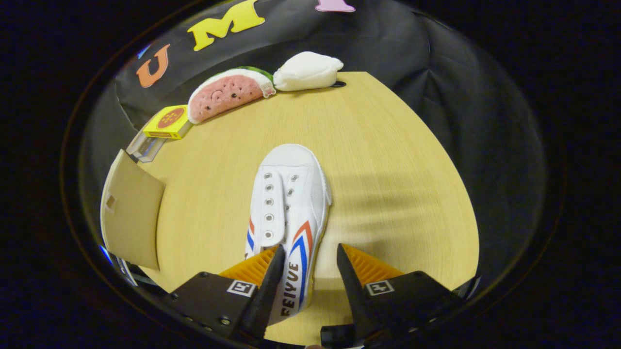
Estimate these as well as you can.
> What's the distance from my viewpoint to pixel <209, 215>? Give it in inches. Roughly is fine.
8 in or so.
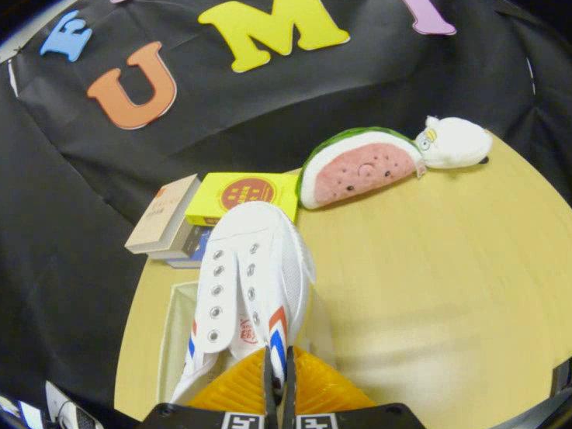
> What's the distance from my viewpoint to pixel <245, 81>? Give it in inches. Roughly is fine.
25 in or so.
